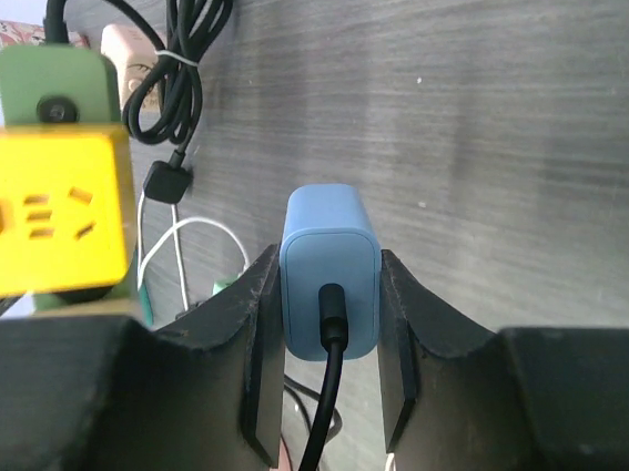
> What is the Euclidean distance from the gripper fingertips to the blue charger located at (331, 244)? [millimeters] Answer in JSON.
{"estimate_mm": 32}
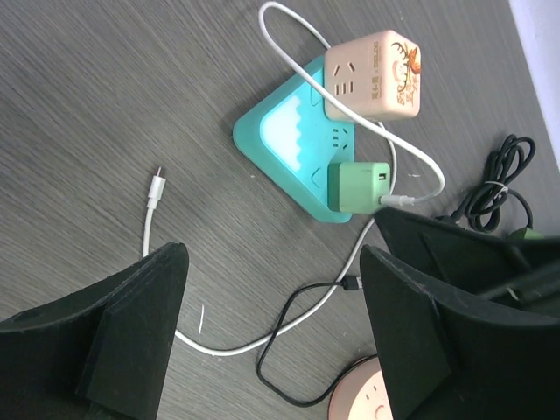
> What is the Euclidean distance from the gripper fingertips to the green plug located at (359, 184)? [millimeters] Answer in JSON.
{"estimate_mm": 138}
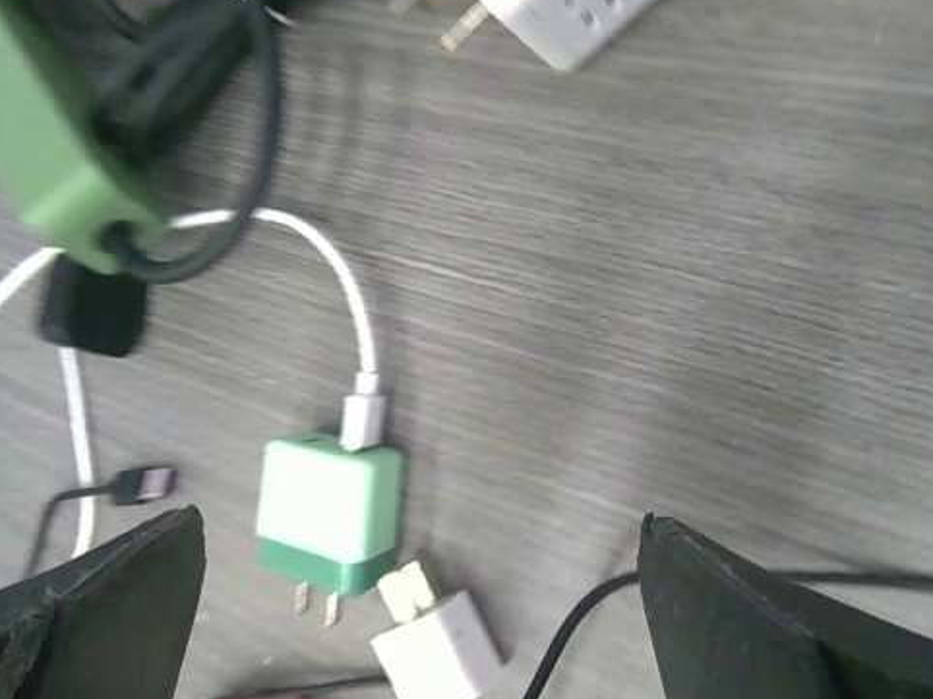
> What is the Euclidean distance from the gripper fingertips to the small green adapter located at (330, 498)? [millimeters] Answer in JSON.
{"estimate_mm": 88}
